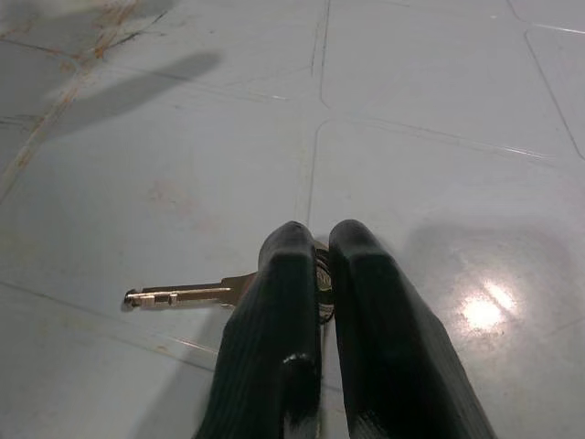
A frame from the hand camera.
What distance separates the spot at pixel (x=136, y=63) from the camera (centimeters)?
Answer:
~17.2 cm
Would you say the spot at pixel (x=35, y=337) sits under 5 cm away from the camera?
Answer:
nope
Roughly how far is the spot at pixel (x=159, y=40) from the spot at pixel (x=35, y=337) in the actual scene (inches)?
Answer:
~5.6 in
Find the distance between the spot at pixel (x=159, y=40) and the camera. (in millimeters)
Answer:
~181 mm
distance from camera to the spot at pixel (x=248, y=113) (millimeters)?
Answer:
~155 mm
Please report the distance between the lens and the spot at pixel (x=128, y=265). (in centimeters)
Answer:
~11.4 cm
